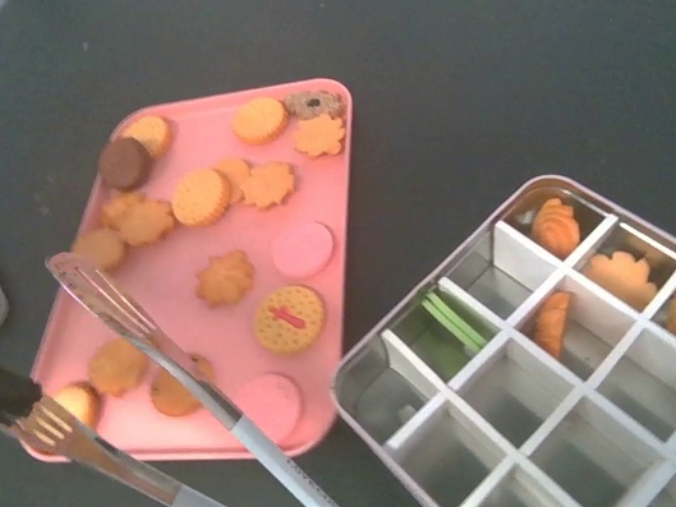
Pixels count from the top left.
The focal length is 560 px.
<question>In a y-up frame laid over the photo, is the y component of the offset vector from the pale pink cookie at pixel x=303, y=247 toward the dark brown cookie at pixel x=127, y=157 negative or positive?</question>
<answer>positive</answer>
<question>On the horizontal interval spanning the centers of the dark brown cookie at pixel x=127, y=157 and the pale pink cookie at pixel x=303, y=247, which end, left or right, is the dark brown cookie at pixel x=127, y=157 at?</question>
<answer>left</answer>
